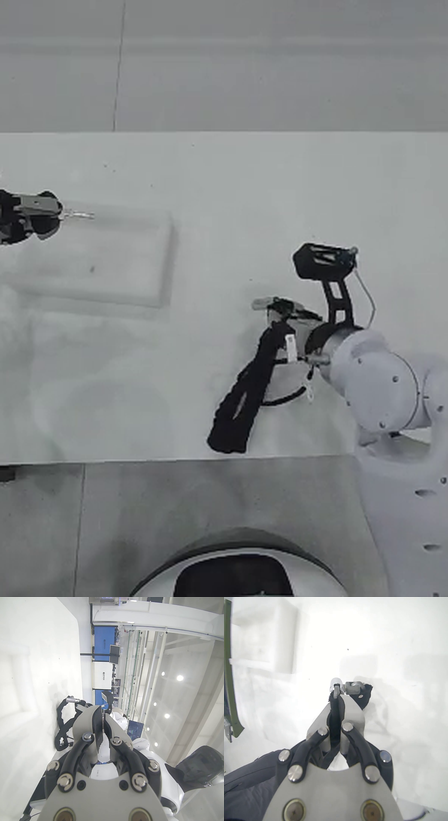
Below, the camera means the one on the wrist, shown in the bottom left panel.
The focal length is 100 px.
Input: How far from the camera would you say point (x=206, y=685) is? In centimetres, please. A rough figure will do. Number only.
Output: 357
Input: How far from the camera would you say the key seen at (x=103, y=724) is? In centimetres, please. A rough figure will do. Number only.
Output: 12
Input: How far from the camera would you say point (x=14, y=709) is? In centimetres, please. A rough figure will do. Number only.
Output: 21
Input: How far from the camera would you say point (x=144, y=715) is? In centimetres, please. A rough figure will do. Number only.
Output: 542
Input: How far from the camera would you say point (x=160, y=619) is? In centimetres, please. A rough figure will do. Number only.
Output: 343
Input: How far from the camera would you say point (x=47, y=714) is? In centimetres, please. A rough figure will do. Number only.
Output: 35
